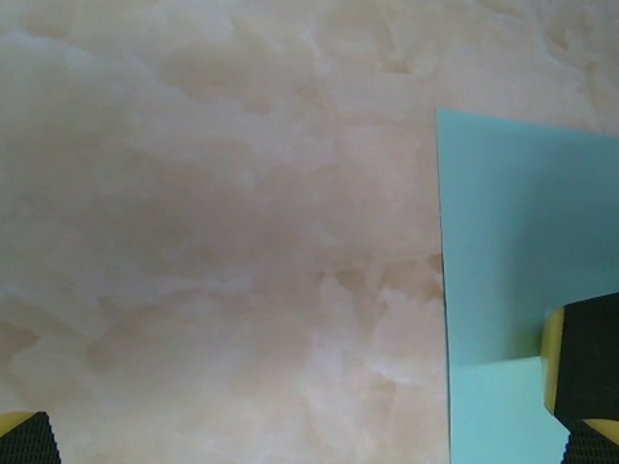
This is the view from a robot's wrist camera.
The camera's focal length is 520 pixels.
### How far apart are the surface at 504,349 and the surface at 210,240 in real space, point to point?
Approximately 116 millimetres.

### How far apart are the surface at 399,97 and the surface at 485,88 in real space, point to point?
Approximately 41 millimetres.

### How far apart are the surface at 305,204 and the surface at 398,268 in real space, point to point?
Approximately 39 millimetres.

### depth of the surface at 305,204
Estimated at 163 millimetres.

